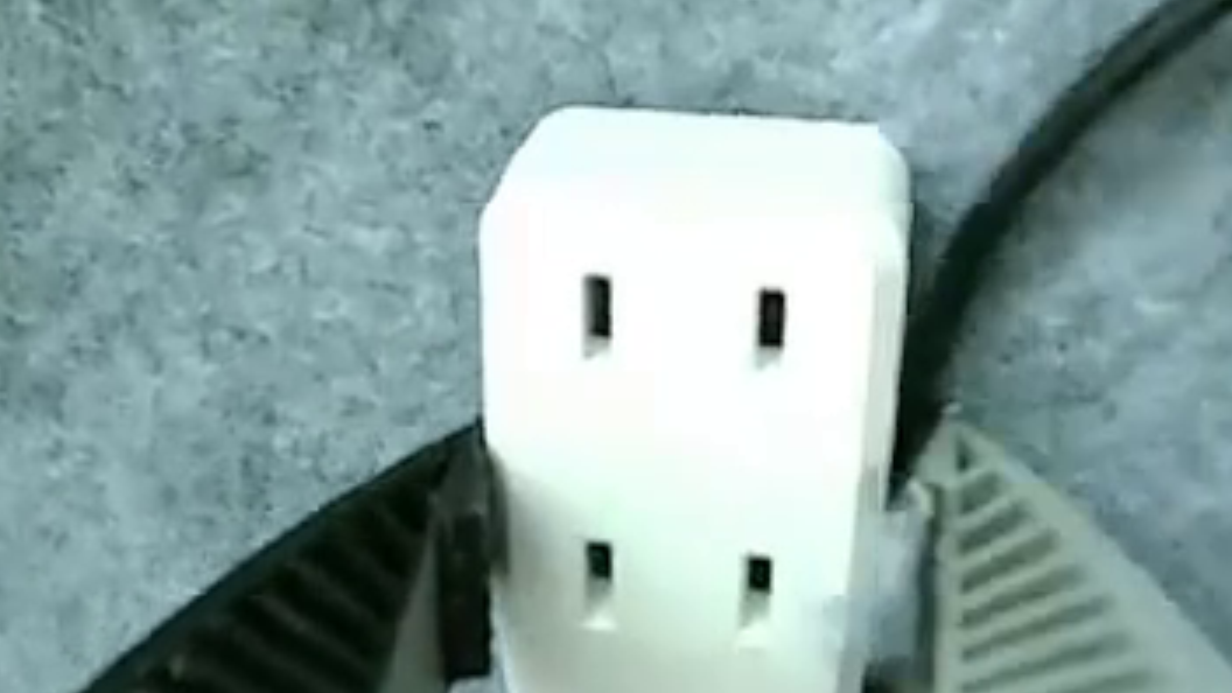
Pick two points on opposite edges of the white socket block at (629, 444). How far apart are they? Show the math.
Actual size: about 3.0 cm
Edges: (487, 437), (885, 458)
Size in pixels = sqrt((885 - 487)^2 + (458 - 437)^2) = 399 px
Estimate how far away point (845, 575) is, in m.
0.113
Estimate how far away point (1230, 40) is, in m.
0.107
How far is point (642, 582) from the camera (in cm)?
11.9
